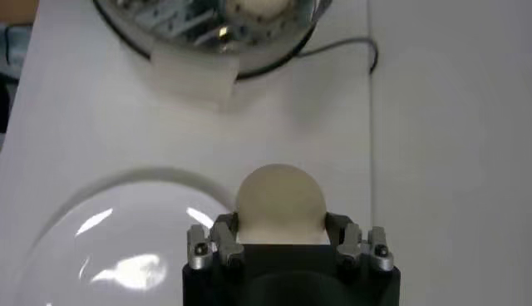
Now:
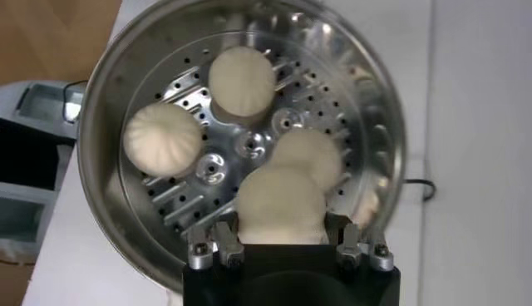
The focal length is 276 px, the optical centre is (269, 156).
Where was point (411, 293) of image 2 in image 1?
[365, 145]
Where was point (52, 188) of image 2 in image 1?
[5, 131]
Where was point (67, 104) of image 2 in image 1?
[10, 49]
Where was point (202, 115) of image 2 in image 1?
out of view
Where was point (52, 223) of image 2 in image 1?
[20, 91]
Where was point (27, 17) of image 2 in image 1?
out of view
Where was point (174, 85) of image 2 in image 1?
out of view
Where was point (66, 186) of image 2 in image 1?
[30, 58]
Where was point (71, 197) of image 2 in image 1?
[37, 68]
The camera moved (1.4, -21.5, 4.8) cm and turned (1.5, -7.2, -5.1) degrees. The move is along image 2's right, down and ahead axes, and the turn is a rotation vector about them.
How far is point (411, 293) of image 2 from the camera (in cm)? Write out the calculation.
In image 1: (365, 145)
Lens distortion: small
Corrected for the turn = (365, 145) rotated by (-1.5, 7.2, 5.1) degrees = (406, 162)
Disparity in y = 162 - 293 = -131 px
Pixels from centre = 162 - 156 = 6 px
Depth = (focal length · move down - pixels from centre · move ahead) / disparity = (276 · (-21.5) - 6 · 4.8) / (-131) = (-5934 - 28.8) / (-131) = -5962.8 / (-131) = 45.5 cm
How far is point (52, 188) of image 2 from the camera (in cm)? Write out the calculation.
In image 1: (5, 131)
Lens distortion: small
Corrected for the turn = (5, 131) rotated by (-1.5, 7.2, 5.1) degrees = (68, 121)
Disparity in y = 121 - 188 = -67 px
Pixels from centre = 121 - 156 = -35 px
Depth = (focal length · move down - pixels from centre · move ahead) / disparity = (276 · (-21.5) - (-35) · 4.8) / (-67) = (-5934 - (-168)) / (-67) = -5766 / (-67) = 86.1 cm
